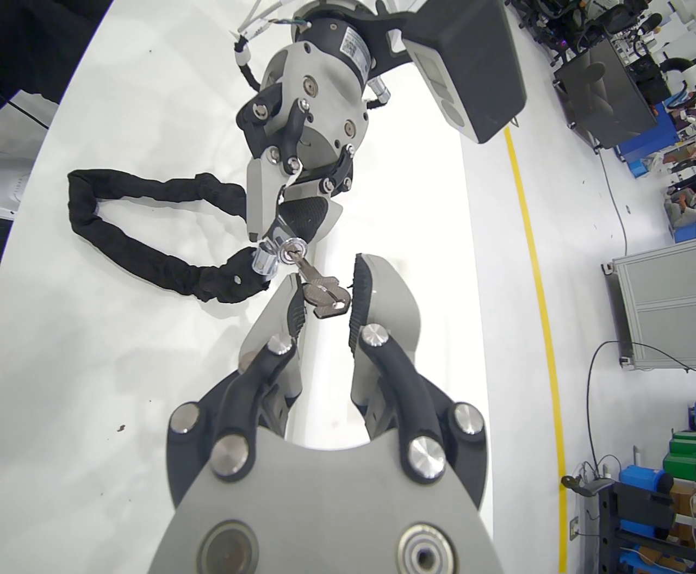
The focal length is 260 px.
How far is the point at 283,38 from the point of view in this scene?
0.374 meters

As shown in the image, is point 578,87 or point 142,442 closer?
point 142,442

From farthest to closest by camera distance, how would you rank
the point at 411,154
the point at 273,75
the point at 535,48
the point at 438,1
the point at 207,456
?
1. the point at 535,48
2. the point at 411,154
3. the point at 273,75
4. the point at 438,1
5. the point at 207,456

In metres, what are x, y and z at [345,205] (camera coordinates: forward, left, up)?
(0.317, -0.009, 0.091)

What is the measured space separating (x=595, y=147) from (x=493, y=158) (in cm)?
230.8

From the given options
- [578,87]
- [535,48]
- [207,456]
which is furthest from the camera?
[535,48]

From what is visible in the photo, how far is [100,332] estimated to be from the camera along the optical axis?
0.236m

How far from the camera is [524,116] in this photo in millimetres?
2081

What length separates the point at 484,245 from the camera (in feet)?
4.756

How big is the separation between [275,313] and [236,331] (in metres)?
0.204

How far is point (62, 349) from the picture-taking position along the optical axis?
22.1 centimetres

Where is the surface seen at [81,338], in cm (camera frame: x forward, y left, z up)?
(22.9, 23.4, -5.3)

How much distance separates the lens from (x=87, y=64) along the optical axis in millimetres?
263

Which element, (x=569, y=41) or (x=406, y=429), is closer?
(x=406, y=429)

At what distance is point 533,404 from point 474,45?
1860 mm

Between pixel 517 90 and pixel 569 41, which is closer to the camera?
pixel 517 90

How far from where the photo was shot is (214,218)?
29.4 cm

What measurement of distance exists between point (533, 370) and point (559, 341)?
0.410 meters

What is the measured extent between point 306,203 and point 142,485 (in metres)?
0.292

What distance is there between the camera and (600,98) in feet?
7.367

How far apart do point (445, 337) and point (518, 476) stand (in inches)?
59.61

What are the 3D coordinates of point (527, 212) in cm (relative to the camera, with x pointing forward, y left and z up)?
(175.3, -135.1, 47.8)

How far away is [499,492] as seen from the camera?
1170 millimetres
